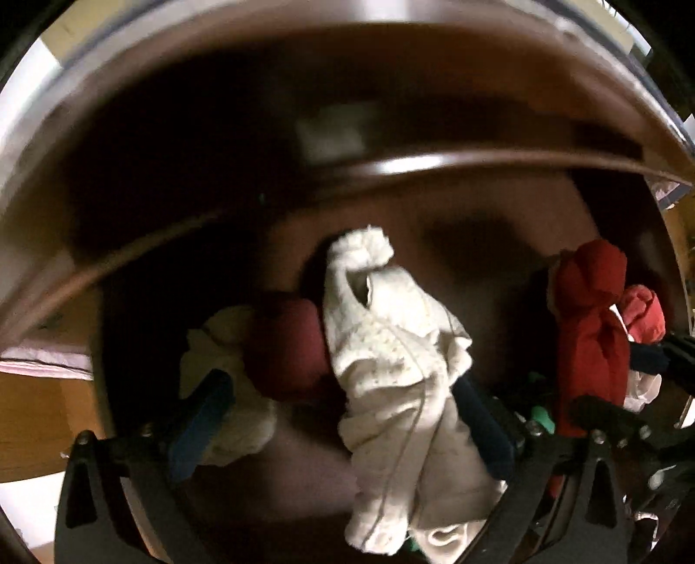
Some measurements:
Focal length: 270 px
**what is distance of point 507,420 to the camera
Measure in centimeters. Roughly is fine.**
7 cm

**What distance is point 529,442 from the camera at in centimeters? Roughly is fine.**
6 cm

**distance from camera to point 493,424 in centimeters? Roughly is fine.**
7 cm

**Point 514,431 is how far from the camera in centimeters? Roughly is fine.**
6 cm

